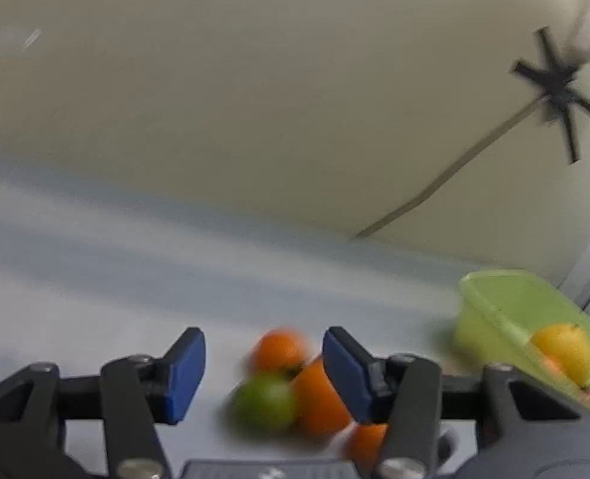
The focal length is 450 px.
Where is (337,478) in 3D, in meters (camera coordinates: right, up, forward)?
(0.007, -0.035, 0.059)

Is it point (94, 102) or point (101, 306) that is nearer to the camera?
point (101, 306)

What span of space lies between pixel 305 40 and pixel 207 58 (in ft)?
0.291

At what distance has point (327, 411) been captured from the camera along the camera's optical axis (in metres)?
0.199

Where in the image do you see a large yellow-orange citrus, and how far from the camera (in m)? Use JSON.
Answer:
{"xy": [562, 350], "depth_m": 0.300}

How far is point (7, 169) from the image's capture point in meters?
0.322

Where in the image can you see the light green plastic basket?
(499, 302)

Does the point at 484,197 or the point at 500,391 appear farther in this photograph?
the point at 484,197

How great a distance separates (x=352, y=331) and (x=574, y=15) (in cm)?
45.9

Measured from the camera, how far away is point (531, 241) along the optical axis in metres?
0.582

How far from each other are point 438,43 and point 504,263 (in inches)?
13.24

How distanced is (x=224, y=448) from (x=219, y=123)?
11.44 inches

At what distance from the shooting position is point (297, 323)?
0.975ft

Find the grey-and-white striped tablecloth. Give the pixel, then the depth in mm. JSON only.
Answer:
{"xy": [22, 255], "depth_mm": 240}

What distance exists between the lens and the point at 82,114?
1.156 ft

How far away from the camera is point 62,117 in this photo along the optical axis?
34.8 cm

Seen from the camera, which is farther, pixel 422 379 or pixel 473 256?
pixel 473 256

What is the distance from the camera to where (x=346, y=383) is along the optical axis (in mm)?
117

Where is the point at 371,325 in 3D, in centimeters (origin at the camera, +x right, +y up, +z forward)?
(5.8, -6.6, 33.0)

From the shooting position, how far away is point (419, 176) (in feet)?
1.561
